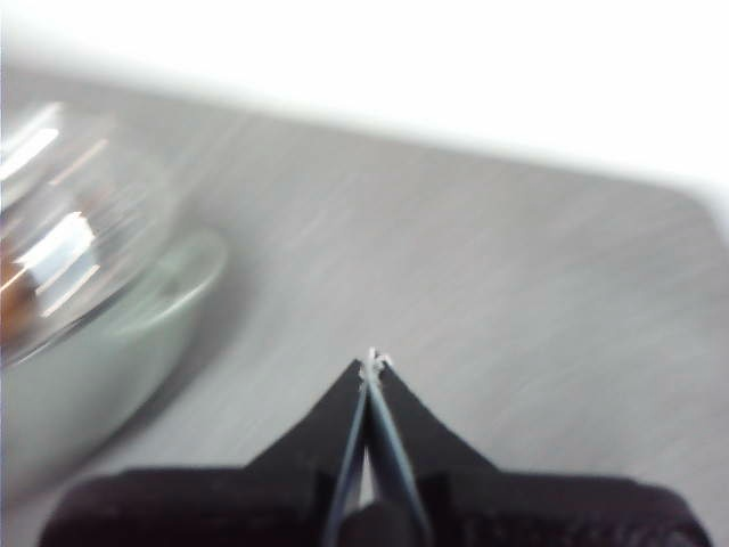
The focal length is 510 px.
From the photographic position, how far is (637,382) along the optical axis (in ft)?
1.614

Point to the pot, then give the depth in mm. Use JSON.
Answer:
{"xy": [68, 388], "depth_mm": 322}

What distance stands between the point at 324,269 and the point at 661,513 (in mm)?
498

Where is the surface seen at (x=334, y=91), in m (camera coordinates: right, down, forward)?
(-0.058, -0.268, 0.765)

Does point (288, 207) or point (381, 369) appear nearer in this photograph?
point (381, 369)

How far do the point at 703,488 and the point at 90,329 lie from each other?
1.571 ft

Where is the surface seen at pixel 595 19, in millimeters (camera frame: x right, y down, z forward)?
(266, -303, 620)

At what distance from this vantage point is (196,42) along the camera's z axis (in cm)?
75.6

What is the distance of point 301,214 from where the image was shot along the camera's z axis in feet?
1.978

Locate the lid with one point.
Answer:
(57, 239)

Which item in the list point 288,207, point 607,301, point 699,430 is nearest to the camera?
point 699,430

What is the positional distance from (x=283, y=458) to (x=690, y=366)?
54.9 cm

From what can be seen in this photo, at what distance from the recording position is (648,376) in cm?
49.8

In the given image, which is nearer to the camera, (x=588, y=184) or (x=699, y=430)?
(x=699, y=430)

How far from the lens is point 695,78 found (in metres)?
0.642

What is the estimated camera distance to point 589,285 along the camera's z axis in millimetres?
579

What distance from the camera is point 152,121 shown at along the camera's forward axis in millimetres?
685

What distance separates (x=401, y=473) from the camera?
8.3cm

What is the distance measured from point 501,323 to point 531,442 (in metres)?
0.128
